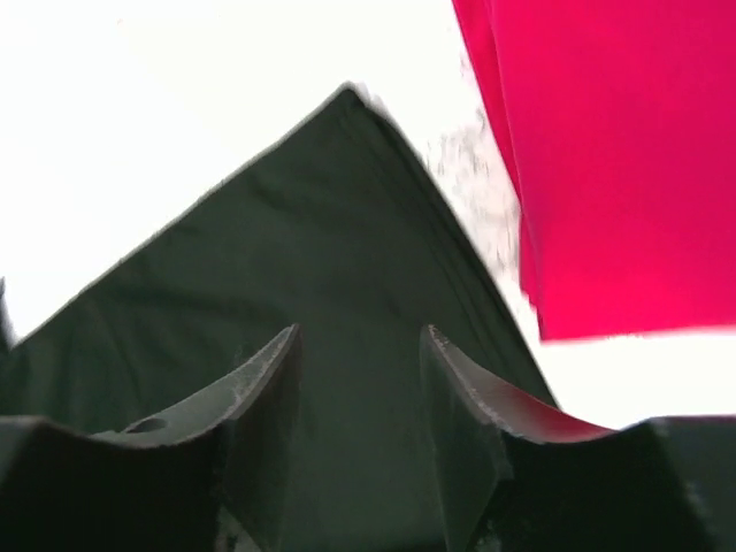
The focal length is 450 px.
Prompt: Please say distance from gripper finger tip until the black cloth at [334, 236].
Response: 12.6 centimeters

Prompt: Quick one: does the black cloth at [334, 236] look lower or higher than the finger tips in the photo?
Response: higher

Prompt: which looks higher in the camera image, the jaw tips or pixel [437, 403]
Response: the jaw tips

